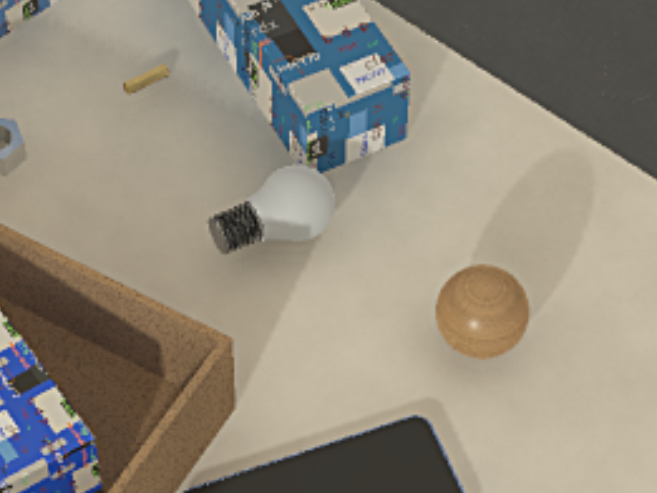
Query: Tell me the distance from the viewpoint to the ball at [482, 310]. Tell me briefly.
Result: Looks like 1.27m.
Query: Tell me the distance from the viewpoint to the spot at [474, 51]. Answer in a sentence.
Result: I'd estimate 2.34m.
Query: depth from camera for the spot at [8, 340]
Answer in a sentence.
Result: It's roughly 1.23m from the lens.
